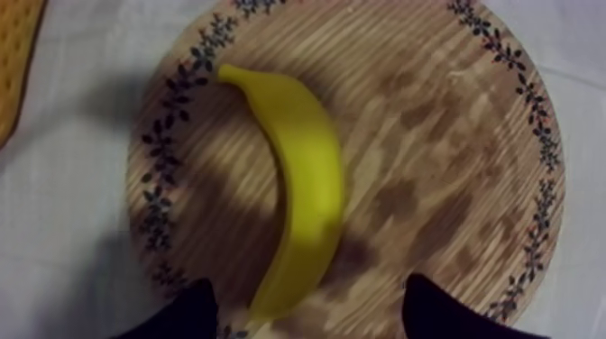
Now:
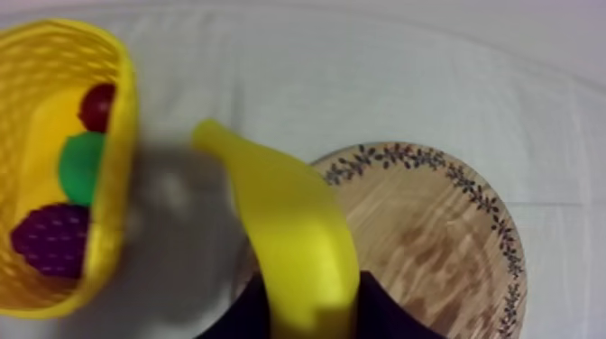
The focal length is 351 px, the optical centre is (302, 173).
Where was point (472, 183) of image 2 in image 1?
[487, 24]
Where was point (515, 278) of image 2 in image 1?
[549, 171]
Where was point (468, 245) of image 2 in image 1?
[483, 110]
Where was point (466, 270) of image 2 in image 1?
[480, 146]
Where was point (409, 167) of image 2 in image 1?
out of view
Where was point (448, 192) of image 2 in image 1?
[451, 30]
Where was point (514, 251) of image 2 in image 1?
[548, 130]
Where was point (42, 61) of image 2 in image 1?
out of view
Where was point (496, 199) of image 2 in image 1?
[521, 53]
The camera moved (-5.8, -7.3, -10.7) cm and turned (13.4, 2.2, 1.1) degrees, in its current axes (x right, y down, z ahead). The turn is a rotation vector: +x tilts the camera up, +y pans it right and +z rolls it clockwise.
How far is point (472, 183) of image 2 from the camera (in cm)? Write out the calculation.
Match in image 1: (487, 24)
Lens distortion: too large to triangulate
Depth ≈ 35.6 cm
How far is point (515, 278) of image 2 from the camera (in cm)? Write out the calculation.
Match in image 1: (549, 171)
Lens distortion: too large to triangulate
Depth ≈ 33.6 cm
